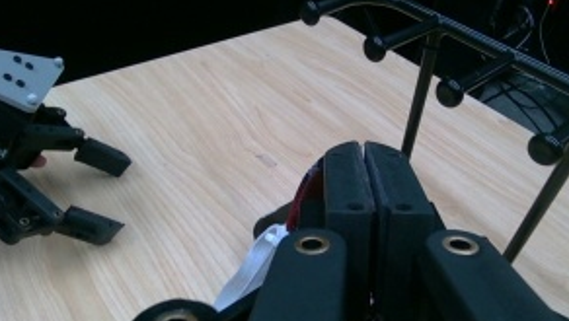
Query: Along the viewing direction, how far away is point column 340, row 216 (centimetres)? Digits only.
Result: 8.0
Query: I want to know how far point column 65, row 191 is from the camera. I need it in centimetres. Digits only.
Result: 37.7
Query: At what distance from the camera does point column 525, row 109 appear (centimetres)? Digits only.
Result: 162.5
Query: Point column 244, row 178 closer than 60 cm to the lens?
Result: yes
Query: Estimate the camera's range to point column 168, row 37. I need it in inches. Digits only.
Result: 38.9
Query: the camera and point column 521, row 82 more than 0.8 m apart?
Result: yes
